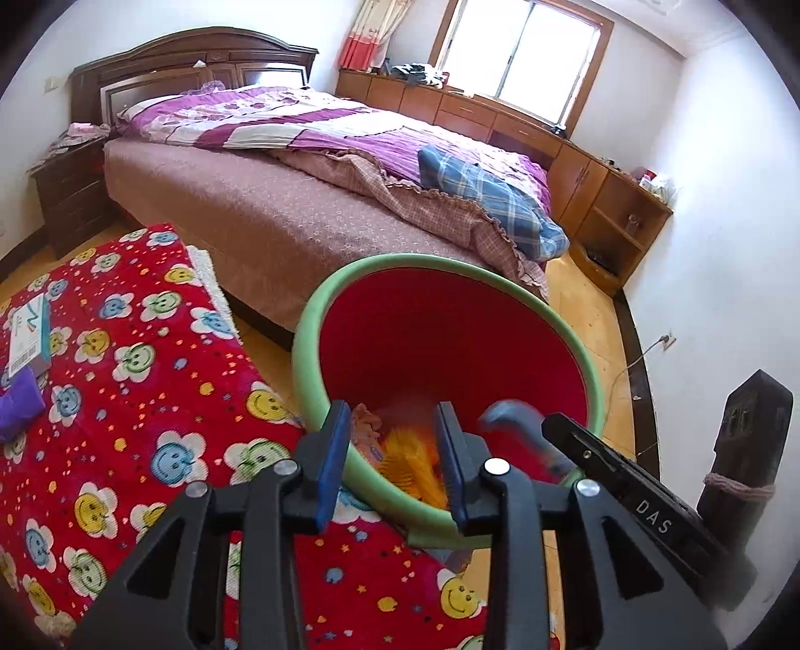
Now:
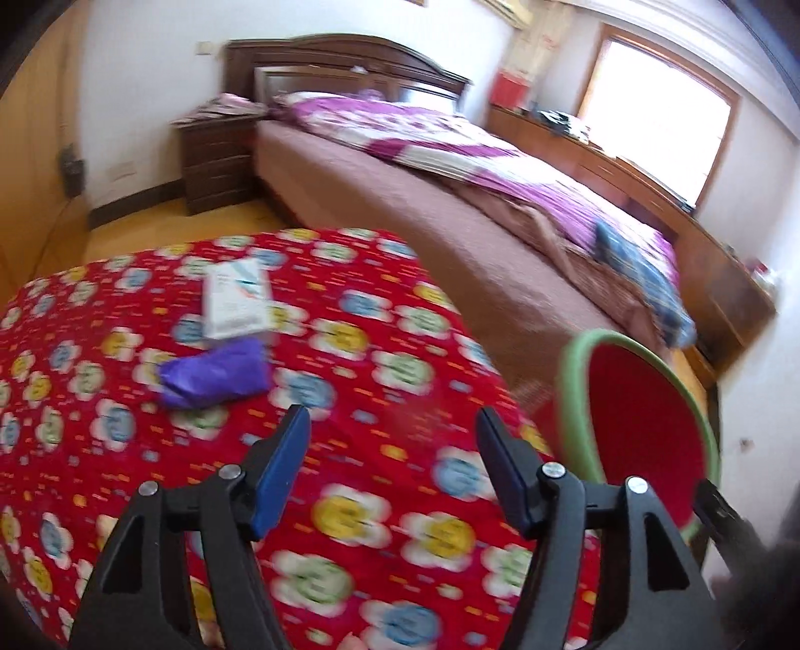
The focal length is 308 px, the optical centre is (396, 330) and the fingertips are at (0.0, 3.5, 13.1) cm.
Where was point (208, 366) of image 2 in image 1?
[7, 400]
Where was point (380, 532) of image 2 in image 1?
[112, 523]
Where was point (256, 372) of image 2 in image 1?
[34, 396]
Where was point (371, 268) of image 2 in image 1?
[132, 267]
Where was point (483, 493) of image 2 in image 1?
[191, 476]
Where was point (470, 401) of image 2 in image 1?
[189, 376]
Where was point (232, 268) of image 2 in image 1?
[27, 309]
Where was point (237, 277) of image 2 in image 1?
[28, 316]
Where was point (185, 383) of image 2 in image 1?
out of view
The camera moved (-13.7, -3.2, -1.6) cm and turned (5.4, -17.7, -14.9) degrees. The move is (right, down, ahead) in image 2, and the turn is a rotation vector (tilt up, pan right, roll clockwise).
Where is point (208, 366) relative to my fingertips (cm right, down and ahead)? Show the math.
In image 1: (7, 400)
Lens distortion: too large to triangulate
Estimated depth ≈ 16.6 cm
Right of the camera ≈ -11.8 cm
Down from the camera ≈ 2.2 cm
Offset = (right, down, depth) - fingertips = (-11.8, 2.2, 16.6) - (0.0, 3.5, 13.1) = (-11.8, -1.3, 3.5) cm
Is that point where the fingertips would close? no
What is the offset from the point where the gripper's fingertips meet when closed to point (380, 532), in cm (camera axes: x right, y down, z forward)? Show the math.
In image 1: (112, 523)
Lens distortion: too large to triangulate
Estimated depth ≈ 14.0 cm
Right of the camera ≈ -0.9 cm
Down from the camera ≈ 10.8 cm
Offset = (right, down, depth) - fingertips = (-0.9, 10.8, 14.0) - (0.0, 3.5, 13.1) = (-0.9, 7.3, 0.9) cm
Is that point where the fingertips would close? no
